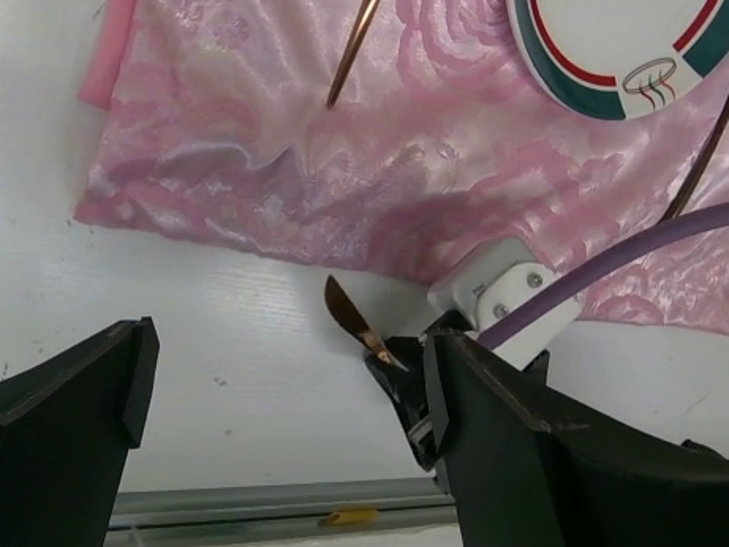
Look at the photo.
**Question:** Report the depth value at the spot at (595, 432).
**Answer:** Approximately 0.087 meters

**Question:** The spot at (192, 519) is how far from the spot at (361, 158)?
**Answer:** Approximately 0.265 meters

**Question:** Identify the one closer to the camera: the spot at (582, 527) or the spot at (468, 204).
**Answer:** The spot at (582, 527)

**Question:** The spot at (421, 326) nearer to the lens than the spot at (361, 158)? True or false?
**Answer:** False

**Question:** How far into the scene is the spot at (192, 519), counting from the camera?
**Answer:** Approximately 0.410 meters

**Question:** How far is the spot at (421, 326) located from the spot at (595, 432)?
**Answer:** Approximately 0.335 meters

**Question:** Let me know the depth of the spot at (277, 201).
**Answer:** Approximately 0.325 meters

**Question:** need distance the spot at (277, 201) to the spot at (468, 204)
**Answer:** Approximately 0.120 meters

